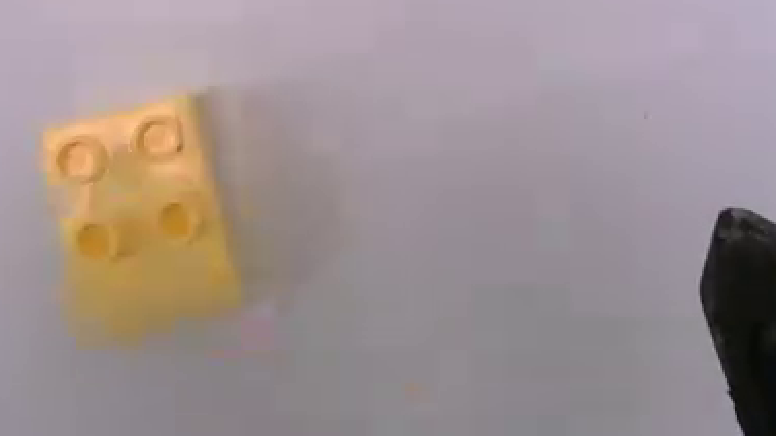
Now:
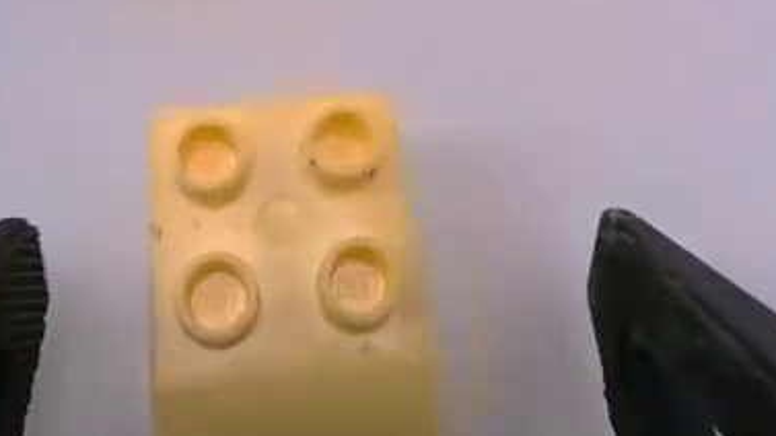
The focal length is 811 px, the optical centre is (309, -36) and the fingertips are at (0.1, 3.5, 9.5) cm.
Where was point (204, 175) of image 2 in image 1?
[77, 170]
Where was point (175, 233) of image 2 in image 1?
[65, 206]
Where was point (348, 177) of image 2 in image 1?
[166, 154]
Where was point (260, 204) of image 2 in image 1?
[114, 178]
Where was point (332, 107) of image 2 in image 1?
[149, 117]
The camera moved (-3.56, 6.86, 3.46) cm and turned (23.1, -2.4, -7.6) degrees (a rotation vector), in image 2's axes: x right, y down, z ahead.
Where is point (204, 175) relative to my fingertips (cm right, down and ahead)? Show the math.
Match in image 1: (77, 170)
Lens distortion: small
Corrected for the turn = (77, 170) rotated by (-23.1, 2.4, 7.6) degrees = (16, 535)
Parallax in y = 535 − 175 = 360 px
Pixels from centre = 535 − (-36) = 571 px
Depth = (focal length × move down − pixels from centre × move ahead) / parallax = (811 × 6.86 − 571 × 3.46) / 360 = (5563.46 − 1975.66) / 360 = 3587.8 / 360 = 10.0 cm
Right of the camera = (x − centre x) × depth / focal length = (204 − 309) × 10.0 / 811 = -1.3 cm
Down from the camera = (y − centre y) × depth / focal length = (175 − (-36)) × 10.0 / 811 = 2.6 cm
From the fingertips = (right, down, depth) − fingertips = (-1.3, 2.6, 10.0) − (0.1, 3.5, 9.5) = (-1.4, -0.9, 0.5) cm
Between the fingers? maybe
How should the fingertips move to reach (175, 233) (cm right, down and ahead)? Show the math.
Match in image 1: (65, 206)
Lens distortion: small
Corrected for the turn = (65, 206) rotated by (-23.1, 2.4, 7.6) degrees = (-11, 584)
Parallax in y = 584 − 233 = 351 px
Pixels from centre = 584 − (-36) = 620 px
Depth = (focal length × move down − pixels from centre × move ahead) / parallax = (811 × 6.86 − 620 × 3.46) / 351 = (5563.46 − 2145.2) / 351 = 3418.26 / 351 = 9.7 cm
Right of the camera = (x − centre x) × depth / focal length = (175 − 309) × 9.7 / 811 = -1.6 cm
Down from the camera = (y − centre y) × depth / focal length = (233 − (-36)) × 9.7 / 811 = 3.2 cm
From the fingertips = (right, down, depth) − fingertips = (-1.6, 3.2, 9.7) − (0.1, 3.5, 9.5) = (-1.7, -0.3, 0.2) cm
Between the fingers? yes
